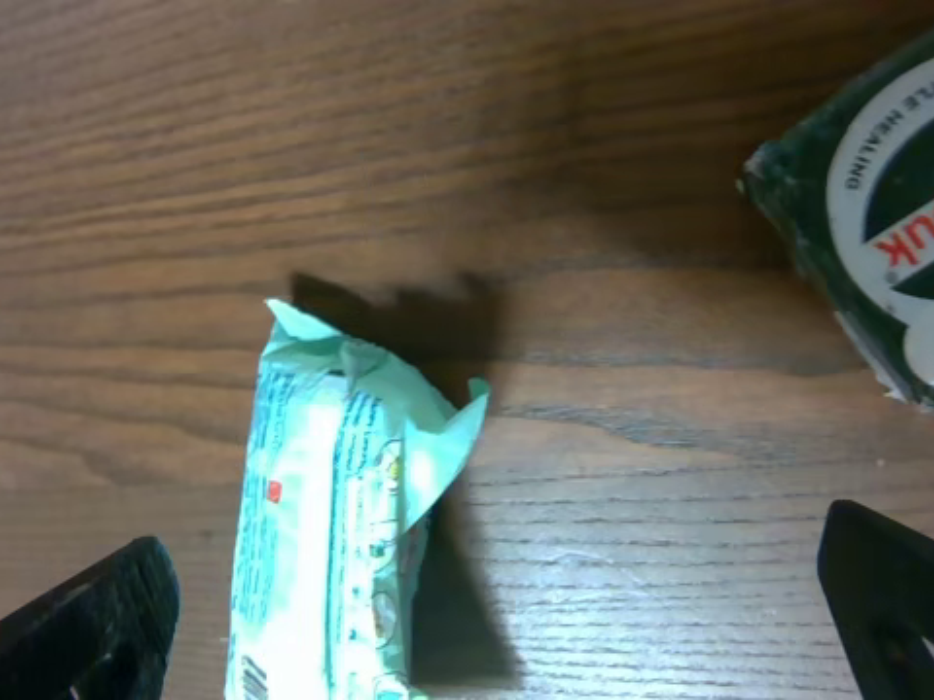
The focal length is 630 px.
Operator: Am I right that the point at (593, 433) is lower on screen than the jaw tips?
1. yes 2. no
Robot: 2
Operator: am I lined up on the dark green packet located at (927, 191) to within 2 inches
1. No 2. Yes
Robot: 1
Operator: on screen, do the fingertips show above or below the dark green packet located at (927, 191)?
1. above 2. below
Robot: 2
